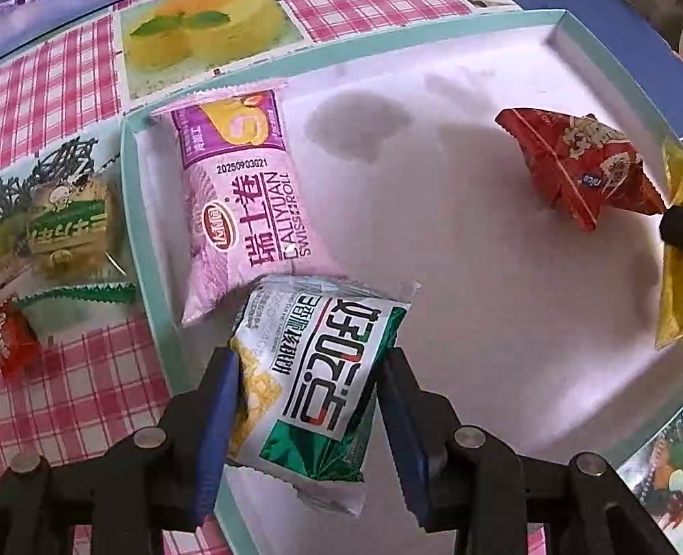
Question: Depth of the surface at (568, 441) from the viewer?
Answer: 6.3 inches

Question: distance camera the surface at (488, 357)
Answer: 6.7 inches

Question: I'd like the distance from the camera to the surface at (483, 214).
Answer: 7.6 inches

